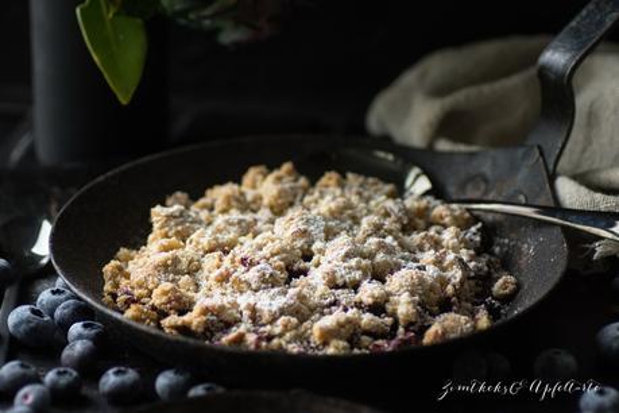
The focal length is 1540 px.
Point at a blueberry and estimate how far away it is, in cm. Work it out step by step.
Location: (31, 325)
Edge pixels: (8, 315), (53, 339)
Span in pixels = sqrt((53 - 8)**2 + (339 - 315)**2) = 51 px
Real span ~ 1.7 cm
Depth = focal length * real span / span in pixels = 1540 * 1.7 / 51 = 51.3 cm
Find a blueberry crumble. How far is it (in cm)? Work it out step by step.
Location: (309, 267)
Edge pixels: (111, 263), (515, 280)
Span in pixels = sqrt((515 - 111)**2 + (280 - 263)**2) = 404 px
Real span ~ 13.9 cm
Depth = focal length * real span / span in pixels = 1540 * 13.9 / 404 = 53.0 cm
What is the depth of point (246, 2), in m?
0.612
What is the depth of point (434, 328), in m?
0.488
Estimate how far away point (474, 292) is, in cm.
52.9
